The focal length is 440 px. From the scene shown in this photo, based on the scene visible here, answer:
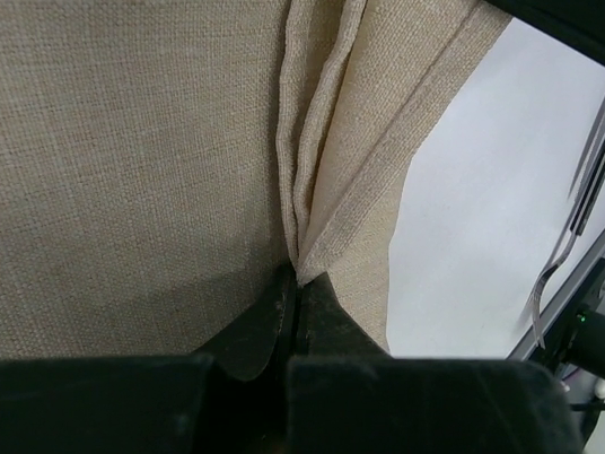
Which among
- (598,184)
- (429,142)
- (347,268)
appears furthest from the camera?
(598,184)

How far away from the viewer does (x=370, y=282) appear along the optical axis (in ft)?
0.60

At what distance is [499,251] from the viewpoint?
28.0 centimetres

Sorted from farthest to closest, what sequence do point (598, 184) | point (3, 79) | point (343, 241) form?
point (598, 184), point (343, 241), point (3, 79)

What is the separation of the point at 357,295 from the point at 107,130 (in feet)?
0.36

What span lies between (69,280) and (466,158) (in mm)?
181

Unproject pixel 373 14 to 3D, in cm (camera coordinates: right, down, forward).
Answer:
(1.9, -5.7, 11.7)

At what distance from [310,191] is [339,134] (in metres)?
0.02

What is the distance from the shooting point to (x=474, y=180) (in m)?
0.23

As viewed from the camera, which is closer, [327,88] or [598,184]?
[327,88]

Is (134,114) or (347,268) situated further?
(347,268)

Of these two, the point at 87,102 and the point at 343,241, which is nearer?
the point at 87,102

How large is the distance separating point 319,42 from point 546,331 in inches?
15.37

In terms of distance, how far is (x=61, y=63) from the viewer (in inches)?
3.58

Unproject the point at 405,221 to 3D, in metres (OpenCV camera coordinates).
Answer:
(0.046, -0.002, 0.195)

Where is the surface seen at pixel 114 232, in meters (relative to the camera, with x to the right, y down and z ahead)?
(-0.046, 0.001, 0.110)

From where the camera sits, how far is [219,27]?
110 mm

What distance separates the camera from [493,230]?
26.5 cm

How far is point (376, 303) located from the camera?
0.19 metres

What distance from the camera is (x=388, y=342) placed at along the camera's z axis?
0.723 feet

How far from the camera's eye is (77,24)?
0.09 meters

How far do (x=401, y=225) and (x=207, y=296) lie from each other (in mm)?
96

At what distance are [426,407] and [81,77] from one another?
95 millimetres
